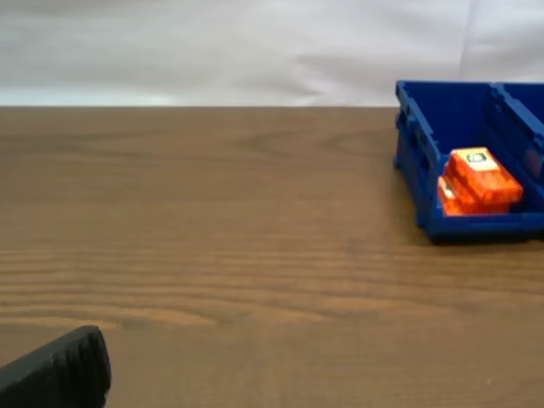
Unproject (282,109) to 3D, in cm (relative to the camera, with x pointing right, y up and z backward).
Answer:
(1.4, 11.5, -60.0)

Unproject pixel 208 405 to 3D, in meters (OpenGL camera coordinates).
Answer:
(-0.033, -0.109, -0.278)

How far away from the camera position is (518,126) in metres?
0.391

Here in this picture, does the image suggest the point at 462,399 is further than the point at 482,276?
No

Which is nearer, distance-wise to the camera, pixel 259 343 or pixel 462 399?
pixel 462 399

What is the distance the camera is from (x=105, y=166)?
49.9 centimetres

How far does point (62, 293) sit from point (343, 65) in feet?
1.250

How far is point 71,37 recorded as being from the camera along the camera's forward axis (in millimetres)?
570

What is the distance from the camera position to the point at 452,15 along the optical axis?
1.731ft

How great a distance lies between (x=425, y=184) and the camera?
14.96 inches

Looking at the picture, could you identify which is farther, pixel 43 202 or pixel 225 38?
pixel 225 38

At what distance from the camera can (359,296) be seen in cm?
33.9

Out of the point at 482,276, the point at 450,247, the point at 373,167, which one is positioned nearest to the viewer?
the point at 482,276

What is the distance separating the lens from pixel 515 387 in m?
0.274

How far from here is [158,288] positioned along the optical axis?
355mm

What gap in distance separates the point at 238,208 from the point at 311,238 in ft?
0.246

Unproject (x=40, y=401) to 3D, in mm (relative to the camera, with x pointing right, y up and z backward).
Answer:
(-38, -32, -88)

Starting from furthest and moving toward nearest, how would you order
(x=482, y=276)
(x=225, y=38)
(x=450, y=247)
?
(x=225, y=38), (x=450, y=247), (x=482, y=276)

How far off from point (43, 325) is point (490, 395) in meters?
0.276

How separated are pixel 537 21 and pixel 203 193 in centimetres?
42.6

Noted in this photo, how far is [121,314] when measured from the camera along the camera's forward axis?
0.338 m

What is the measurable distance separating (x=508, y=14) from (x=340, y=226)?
339mm

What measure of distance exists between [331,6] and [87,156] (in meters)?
0.302
